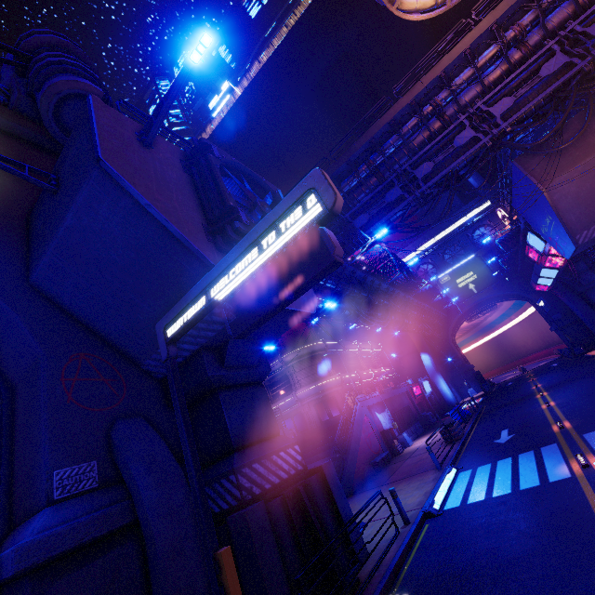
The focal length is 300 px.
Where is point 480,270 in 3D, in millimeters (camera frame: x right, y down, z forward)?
(28861, -4333, 47000)

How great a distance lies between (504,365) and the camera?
68.1 meters

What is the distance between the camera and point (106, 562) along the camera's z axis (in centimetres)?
654

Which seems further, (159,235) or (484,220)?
(484,220)

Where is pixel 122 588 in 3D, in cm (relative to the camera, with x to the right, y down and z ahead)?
(-382, 636, 649)

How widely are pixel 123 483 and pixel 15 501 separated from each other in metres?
2.85

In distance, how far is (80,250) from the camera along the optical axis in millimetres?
8148

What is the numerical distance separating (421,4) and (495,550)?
2793cm

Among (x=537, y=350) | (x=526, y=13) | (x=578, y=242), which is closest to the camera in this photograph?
(x=526, y=13)

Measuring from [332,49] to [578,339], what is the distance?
67.5 m

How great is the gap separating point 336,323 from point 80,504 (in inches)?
1548

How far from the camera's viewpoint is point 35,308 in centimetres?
873

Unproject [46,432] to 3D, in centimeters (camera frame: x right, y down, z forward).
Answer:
(-621, 334, 735)

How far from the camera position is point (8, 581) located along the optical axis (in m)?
5.80

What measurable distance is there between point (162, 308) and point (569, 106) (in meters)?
22.3

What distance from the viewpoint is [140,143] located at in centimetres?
838

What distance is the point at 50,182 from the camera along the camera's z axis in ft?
27.8

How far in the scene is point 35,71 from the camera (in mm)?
11539

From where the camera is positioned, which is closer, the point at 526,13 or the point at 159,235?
the point at 159,235

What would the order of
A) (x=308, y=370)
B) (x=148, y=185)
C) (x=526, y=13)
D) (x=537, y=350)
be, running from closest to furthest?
(x=148, y=185) < (x=526, y=13) < (x=308, y=370) < (x=537, y=350)

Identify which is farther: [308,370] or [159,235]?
[308,370]

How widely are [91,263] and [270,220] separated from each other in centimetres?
597

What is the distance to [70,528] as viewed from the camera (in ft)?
20.4
